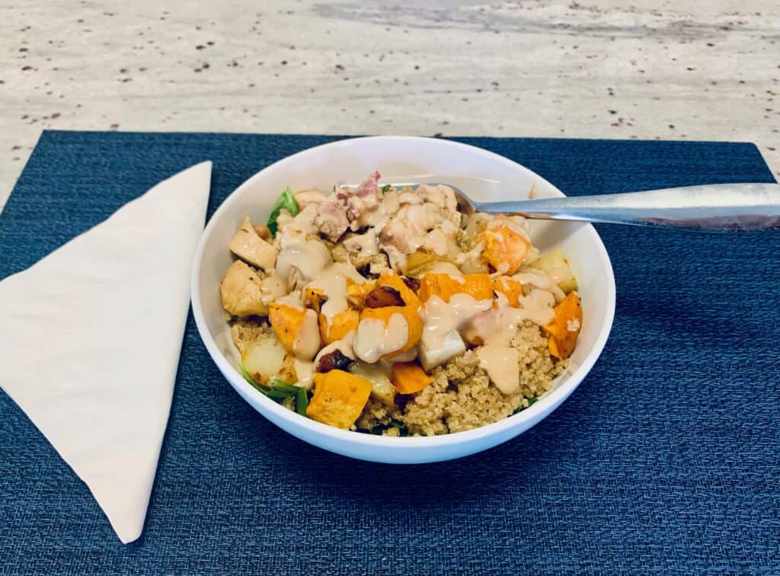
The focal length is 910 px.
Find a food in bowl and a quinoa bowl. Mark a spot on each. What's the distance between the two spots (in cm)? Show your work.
Food in bowl: pixel (397, 310), depth ≈ 32.3 cm
Quinoa bowl: pixel (441, 374), depth ≈ 33.2 cm
Gap in the image plane ≈ 2.9 cm
Depth gap = 33.2 - 32.3 = 0.9 cm
Total distance = sqrt(gap in the image plane^2 + depth gap^2) = sqrt(2.9^2 + 0.9^2) = 3.0 cm
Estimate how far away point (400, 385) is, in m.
0.330
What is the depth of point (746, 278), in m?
0.408
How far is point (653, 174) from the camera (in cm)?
45.9
